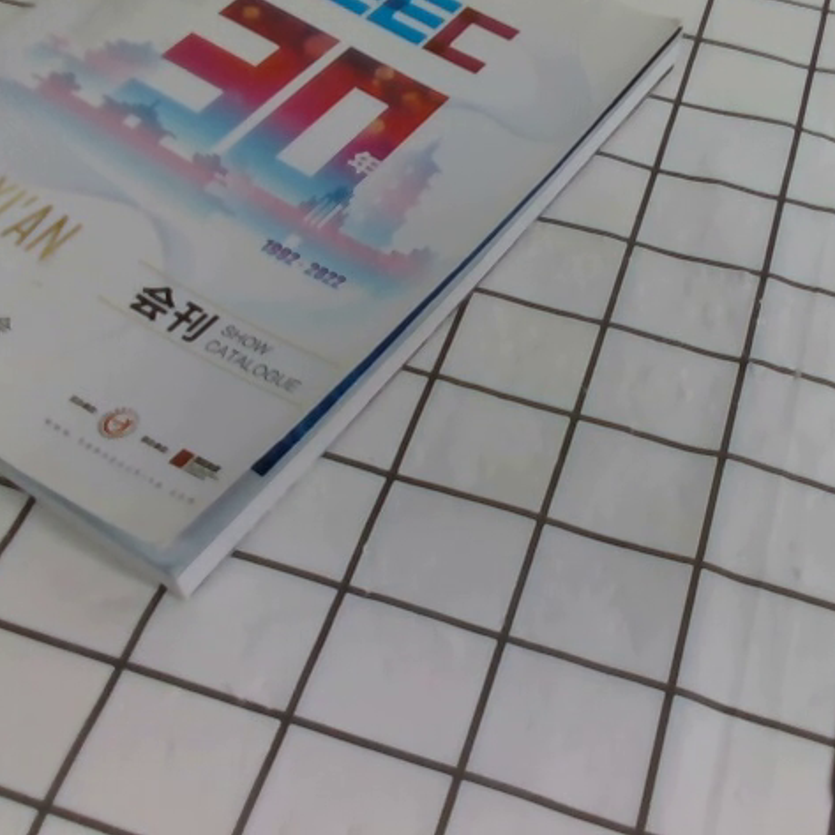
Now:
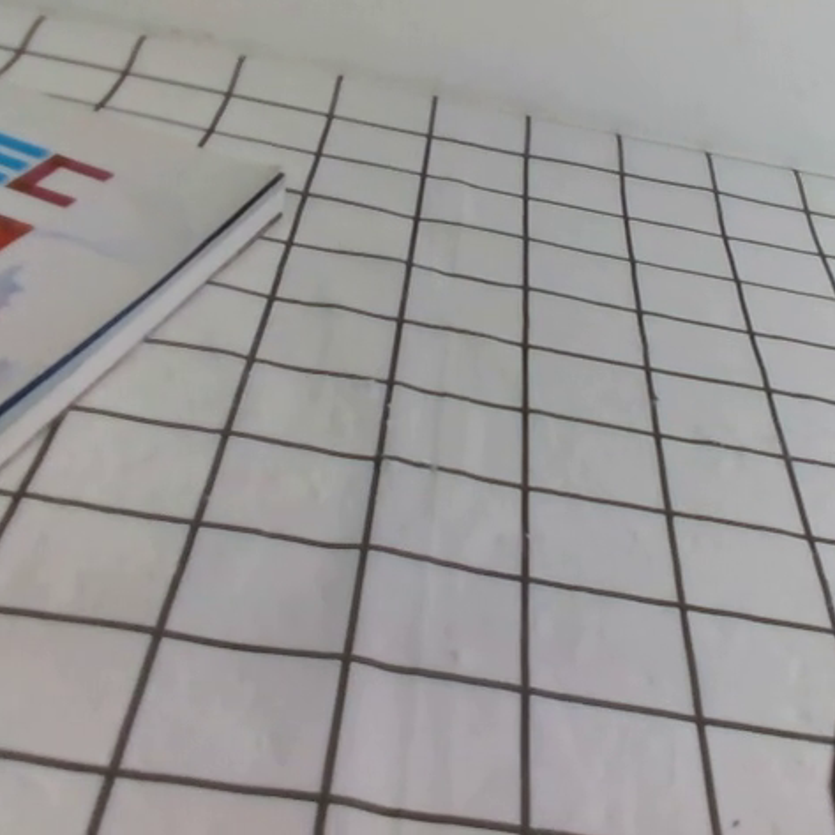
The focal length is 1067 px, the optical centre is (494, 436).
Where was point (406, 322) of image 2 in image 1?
[788, 201]
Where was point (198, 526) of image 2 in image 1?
[577, 420]
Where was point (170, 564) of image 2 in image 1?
[553, 454]
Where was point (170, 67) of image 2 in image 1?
out of view
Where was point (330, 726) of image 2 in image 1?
[680, 624]
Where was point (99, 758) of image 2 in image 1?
[494, 624]
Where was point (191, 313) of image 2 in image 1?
[579, 188]
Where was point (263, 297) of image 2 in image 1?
[648, 169]
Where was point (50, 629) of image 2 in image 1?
[458, 504]
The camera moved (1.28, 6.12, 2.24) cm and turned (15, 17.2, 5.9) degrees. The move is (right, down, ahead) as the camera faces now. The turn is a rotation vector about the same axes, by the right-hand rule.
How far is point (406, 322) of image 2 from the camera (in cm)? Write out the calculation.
Same point in image 1: (788, 201)
Lens distortion: small
Without the rotation = (788, 201) rotated by (-15, -17.2, -5.9) degrees = (446, 477)
Disparity in y = 477 - 322 = 155 px
Pixels from centre = 477 - 436 = 41 px
Depth = (focal length · move down - pixels from centre · move ahead) / disparity = (1067 · 6.12 - 41 · 2.24) / 155 = (6530.04 - 91.84) / 155 = 6438.2 / 155 = 41.5 cm
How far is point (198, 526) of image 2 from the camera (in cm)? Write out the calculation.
Same point in image 1: (577, 420)
Lens distortion: small
Without the rotation = (577, 420) rotated by (-15, -17.2, -5.9) degrees = (262, 718)
Disparity in y = 718 - 526 = 192 px
Pixels from centre = 718 - 436 = 282 px
Depth = (focal length · move down - pixels from centre · move ahead) / disparity = (1067 · 6.12 - 282 · 2.24) / 192 = (6530.04 - 631.68) / 192 = 5898.36 / 192 = 30.7 cm
